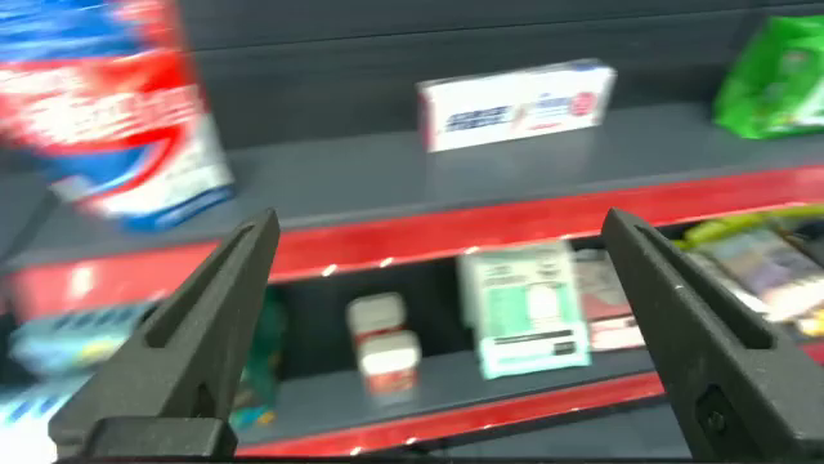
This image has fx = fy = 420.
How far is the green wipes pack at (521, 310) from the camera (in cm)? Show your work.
True size ≈ 19.3 cm
Opposite edges: (465, 319), (578, 302)
Size in the image = √((578 - 465)² + (319 - 302)²) = 114 px
Distance = focal length × true size / size in the image = 420 × 19.3 / 114 = 71.1 cm
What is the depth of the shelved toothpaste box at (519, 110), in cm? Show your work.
True size ≈ 6.5 cm
Opposite edges: (514, 71), (523, 137)
Size in the image = √((523 - 514)² + (137 - 71)²) = 67 px
Distance = focal length × true size / size in the image = 420 × 6.5 / 67 = 40.7 cm
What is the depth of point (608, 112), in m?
0.48
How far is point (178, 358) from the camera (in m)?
0.08
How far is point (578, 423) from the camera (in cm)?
103.0
